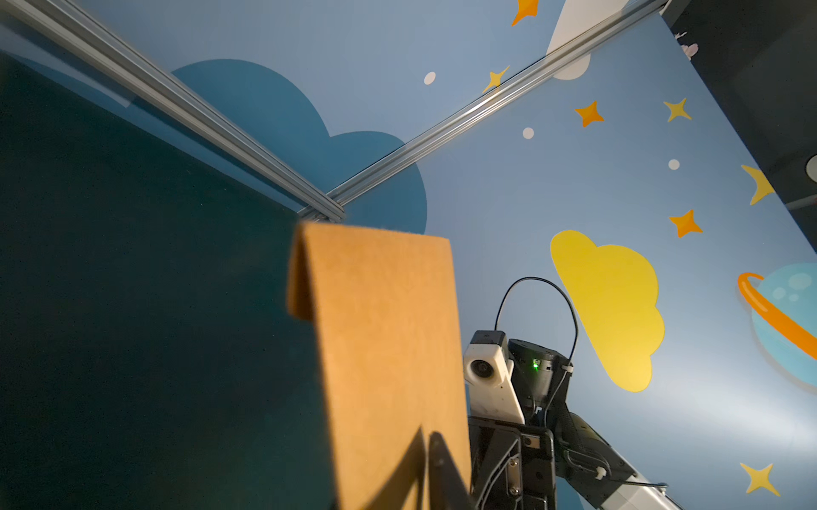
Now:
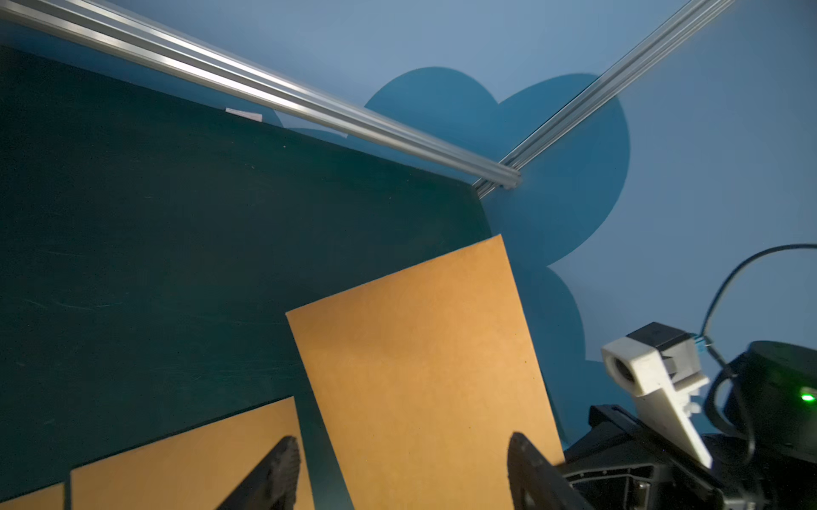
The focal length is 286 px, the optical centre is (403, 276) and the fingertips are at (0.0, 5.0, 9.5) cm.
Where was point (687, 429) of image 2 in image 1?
[516, 402]
